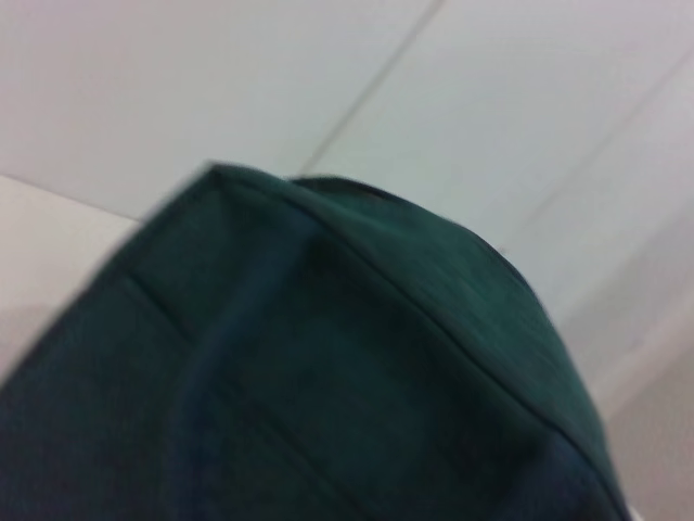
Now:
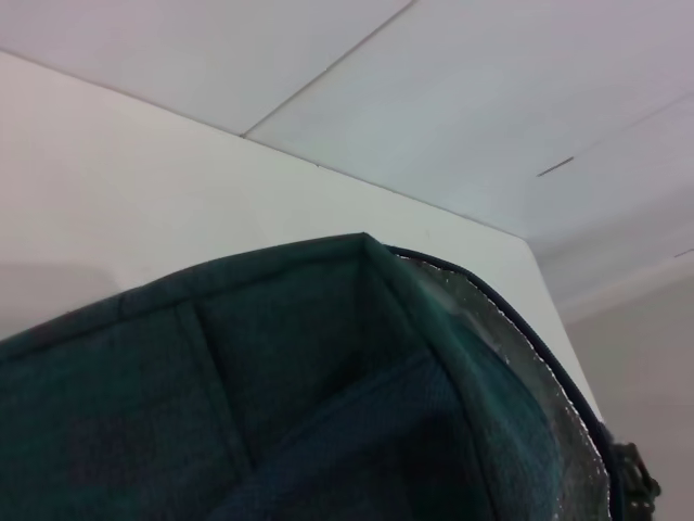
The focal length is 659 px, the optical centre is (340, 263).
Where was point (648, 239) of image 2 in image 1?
[595, 331]
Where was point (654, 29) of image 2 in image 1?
[526, 119]
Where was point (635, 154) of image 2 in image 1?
[552, 238]
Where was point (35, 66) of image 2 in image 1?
[79, 205]
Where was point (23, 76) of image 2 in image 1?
[73, 211]
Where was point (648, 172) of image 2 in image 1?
[568, 255]
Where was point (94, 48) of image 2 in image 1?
[124, 185]
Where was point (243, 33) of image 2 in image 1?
[231, 159]
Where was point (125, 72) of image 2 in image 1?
[145, 204]
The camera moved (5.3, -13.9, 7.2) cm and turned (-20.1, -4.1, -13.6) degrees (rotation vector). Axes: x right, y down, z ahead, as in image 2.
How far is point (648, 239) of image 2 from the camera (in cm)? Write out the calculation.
Match in image 1: (595, 331)
Lens distortion: small
Without the rotation = (595, 331) rotated by (20.1, 4.1, 13.6) degrees = (657, 164)
Parallax in y = 164 - 239 = -75 px
Pixels from centre = 164 - 263 = -99 px
Depth = (focal length * move down - pixels from centre * move ahead) / parallax = (659 * (-13.9) - (-99) * 7.2) / (-75) = (-9160.1 - (-712.8)) / (-75) = -8447.3 / (-75) = 112.6 cm
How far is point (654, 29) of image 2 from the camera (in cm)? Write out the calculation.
Match in image 1: (526, 119)
Lens distortion: small
Without the rotation = (526, 119) rotated by (20.1, 4.1, 13.6) degrees = (674, -94)
Parallax in y = -94 - 29 = -123 px
Pixels from centre = -94 - 263 = -357 px
Depth = (focal length * move down - pixels from centre * move ahead) / parallax = (659 * (-13.9) - (-357) * 7.2) / (-123) = (-9160.1 - (-2570.4)) / (-123) = -6589.7 / (-123) = 53.6 cm
